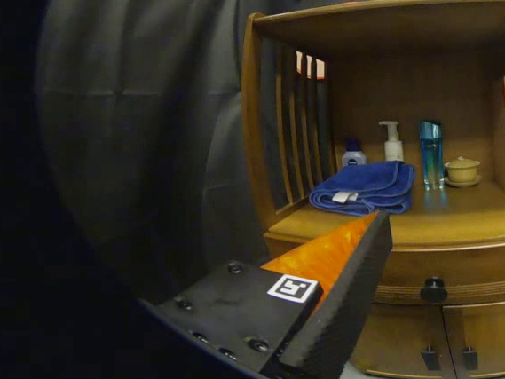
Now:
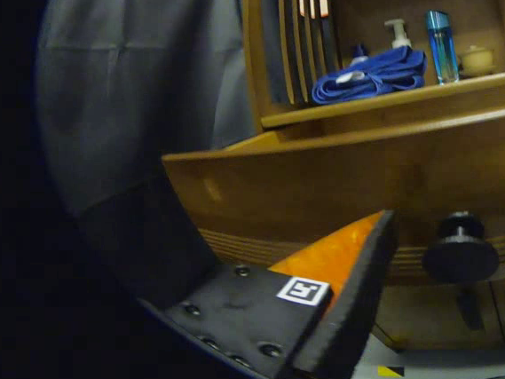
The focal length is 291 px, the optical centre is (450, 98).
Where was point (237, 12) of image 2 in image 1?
[235, 55]
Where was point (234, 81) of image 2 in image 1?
[228, 126]
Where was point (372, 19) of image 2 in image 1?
[367, 111]
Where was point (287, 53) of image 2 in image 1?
[286, 162]
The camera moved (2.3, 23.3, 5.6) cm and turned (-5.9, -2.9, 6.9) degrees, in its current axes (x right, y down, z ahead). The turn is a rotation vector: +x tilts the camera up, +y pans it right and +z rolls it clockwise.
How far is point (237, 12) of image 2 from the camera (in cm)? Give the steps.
In image 1: (235, 55)
Lens distortion: too large to triangulate
Depth ≈ 102.3 cm
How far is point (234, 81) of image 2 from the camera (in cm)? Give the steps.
In image 1: (228, 126)
Lens distortion: too large to triangulate
Depth ≈ 97.4 cm
